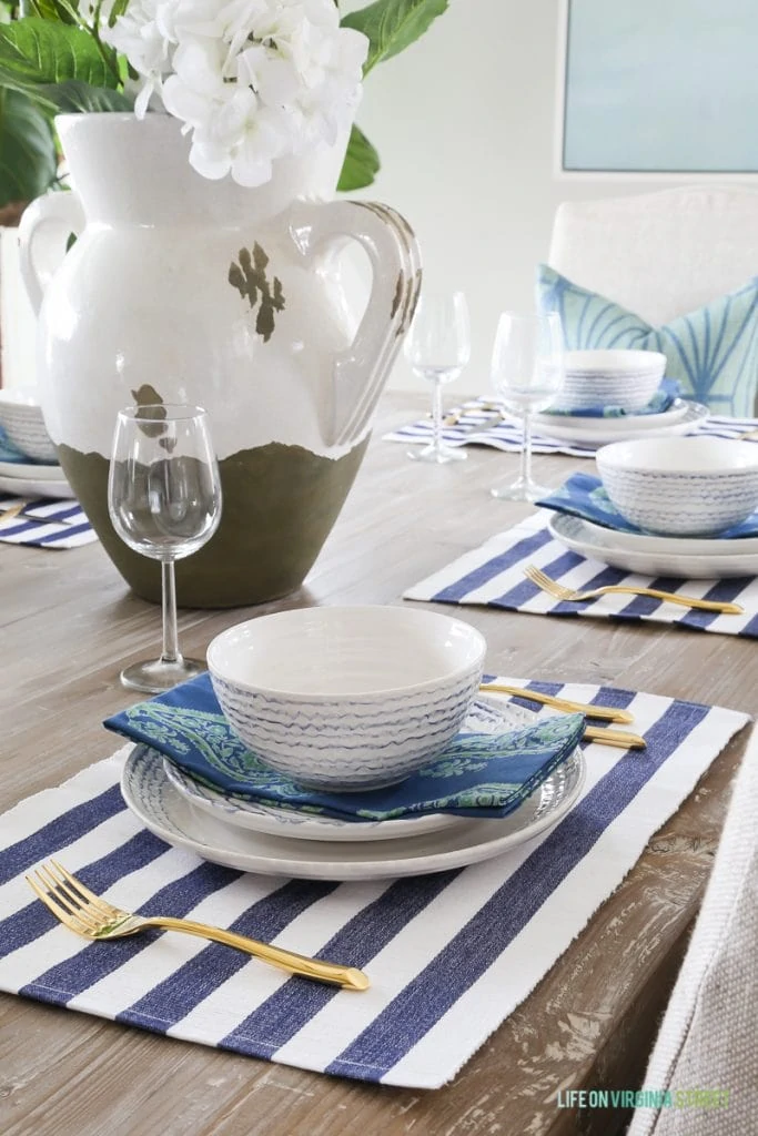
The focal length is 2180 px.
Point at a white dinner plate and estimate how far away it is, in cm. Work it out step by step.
Location: (340, 854)
Endpoints: (145, 827), (552, 827)
Apparent size = 552 - 145 = 407 px
Physical size ≈ 22.8 cm
Distance = focal length · physical size / apparent size = 2180 · 22.8 / 407 = 122.1 cm
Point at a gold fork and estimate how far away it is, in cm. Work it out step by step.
Location: (122, 925)
Endpoints: (27, 881), (367, 983)
Apparent size = √((367 - 27)² + (983 - 881)²) = 355 px
Physical size ≈ 19.1 cm
Distance = focal length · physical size / apparent size = 2180 · 19.1 / 355 = 117.3 cm
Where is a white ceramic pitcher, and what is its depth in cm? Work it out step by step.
Location: (215, 338)
Endpoints: (120, 113), (303, 574)
Apparent size = √((303 - 120)² + (574 - 113)²) = 496 px
Physical size ≈ 37.6 cm
Distance = focal length · physical size / apparent size = 2180 · 37.6 / 496 = 165.3 cm
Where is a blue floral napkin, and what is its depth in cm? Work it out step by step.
Location: (424, 791)
Endpoints: (103, 722), (547, 777)
Apparent size = √((547 - 103)² + (777 - 722)²) = 447 px
Physical size ≈ 25.9 cm
Distance = focal length · physical size / apparent size = 2180 · 25.9 / 447 = 126.3 cm
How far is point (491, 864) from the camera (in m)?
1.22
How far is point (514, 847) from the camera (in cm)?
120.6
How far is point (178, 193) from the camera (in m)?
1.64
